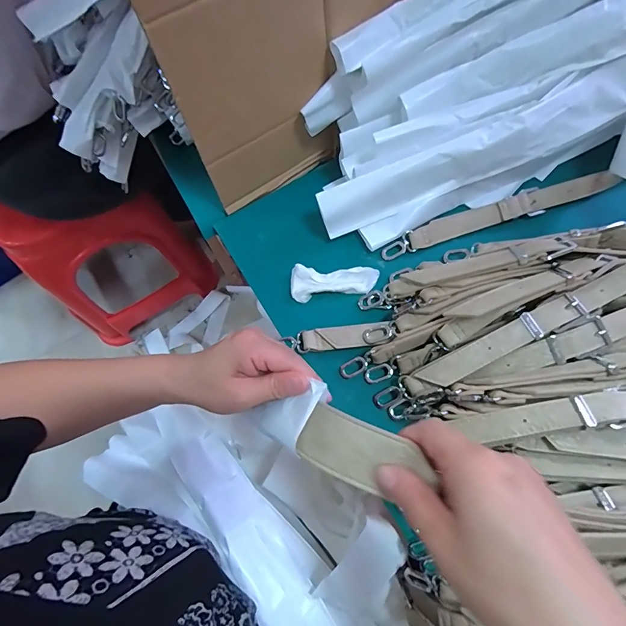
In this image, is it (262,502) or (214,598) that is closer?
(214,598)

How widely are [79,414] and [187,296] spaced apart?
0.900 m

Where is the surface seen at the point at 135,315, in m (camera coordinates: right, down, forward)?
(-0.518, 0.008, 1.102)

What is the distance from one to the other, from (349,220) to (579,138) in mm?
295

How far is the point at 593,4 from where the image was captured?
0.383m

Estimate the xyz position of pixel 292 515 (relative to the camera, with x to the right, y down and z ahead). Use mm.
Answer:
(-25, 239, 447)

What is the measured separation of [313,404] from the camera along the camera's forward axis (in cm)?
26.9

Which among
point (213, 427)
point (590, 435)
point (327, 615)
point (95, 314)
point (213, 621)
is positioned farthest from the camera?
point (95, 314)

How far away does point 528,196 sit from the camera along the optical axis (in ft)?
1.516

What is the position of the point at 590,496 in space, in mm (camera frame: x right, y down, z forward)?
(228, 150, 311)

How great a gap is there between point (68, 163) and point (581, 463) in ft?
2.555

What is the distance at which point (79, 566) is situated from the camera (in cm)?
21.4

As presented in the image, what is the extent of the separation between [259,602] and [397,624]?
0.161 m

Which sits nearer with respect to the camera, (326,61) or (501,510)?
(501,510)

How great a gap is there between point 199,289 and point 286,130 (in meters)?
0.841

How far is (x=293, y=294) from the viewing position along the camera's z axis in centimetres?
42.6

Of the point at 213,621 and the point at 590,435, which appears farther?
the point at 590,435

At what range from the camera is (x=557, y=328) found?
0.354 meters

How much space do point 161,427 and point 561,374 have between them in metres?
0.460

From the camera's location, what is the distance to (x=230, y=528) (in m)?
0.383

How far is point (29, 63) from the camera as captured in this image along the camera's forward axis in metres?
0.495

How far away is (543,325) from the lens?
35.5cm

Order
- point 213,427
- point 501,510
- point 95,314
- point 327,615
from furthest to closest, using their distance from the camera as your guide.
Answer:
point 95,314 > point 213,427 > point 327,615 > point 501,510
